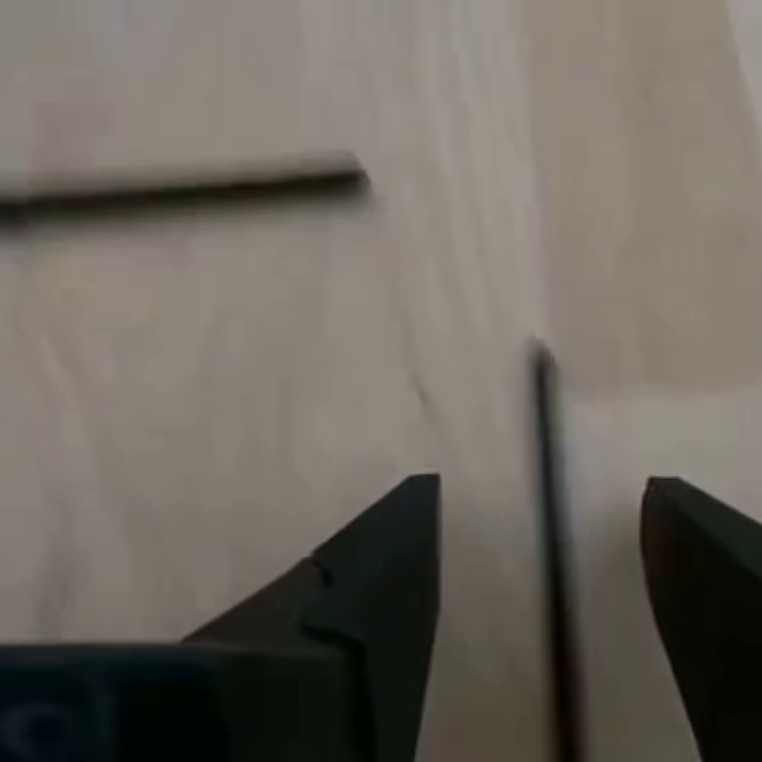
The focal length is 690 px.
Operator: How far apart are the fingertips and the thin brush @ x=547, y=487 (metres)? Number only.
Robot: 0.005
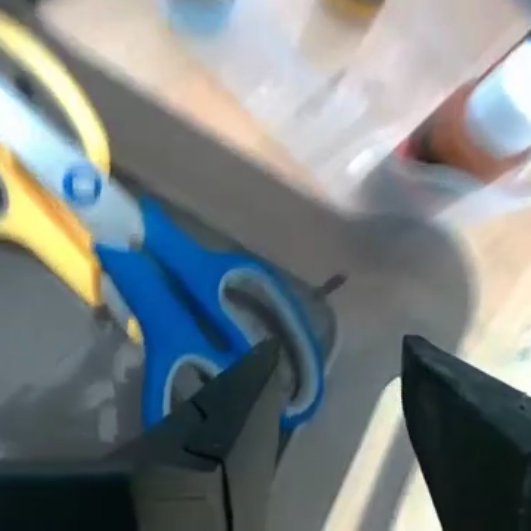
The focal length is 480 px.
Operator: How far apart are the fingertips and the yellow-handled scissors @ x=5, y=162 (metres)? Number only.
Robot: 0.122
